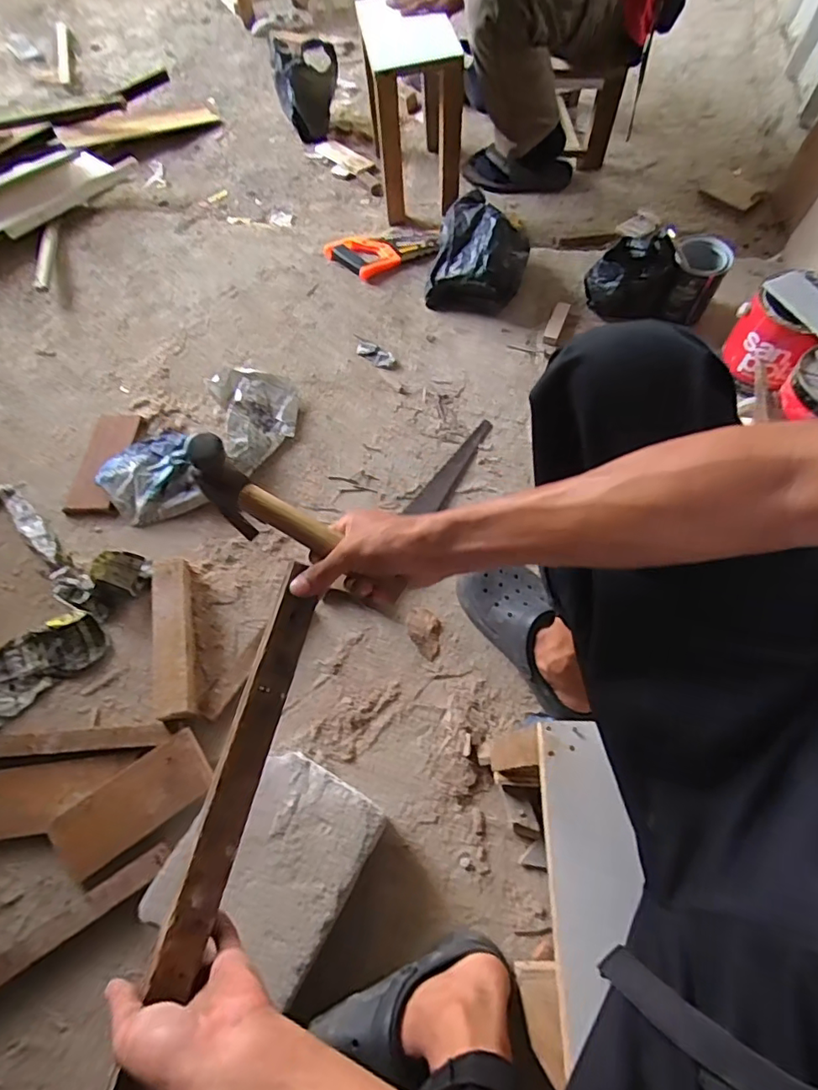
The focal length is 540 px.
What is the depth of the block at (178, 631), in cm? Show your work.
Edges: (174, 558), (176, 720)
Physical size ≈ 24.0 cm
Apparent size = √((176 - 174)² + (720 - 558)²) = 162 px
Distance = focal length · physical size / apparent size = 540 · 24.0 / 162 = 80.0 cm
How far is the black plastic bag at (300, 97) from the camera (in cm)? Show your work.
Edges: (306, 40), (310, 145)
Physical size ≈ 26.0 cm
Apparent size = √((310 - 306)² + (145 - 40)²) = 105 px
Distance = focal length · physical size / apparent size = 540 · 26.0 / 105 = 133.7 cm
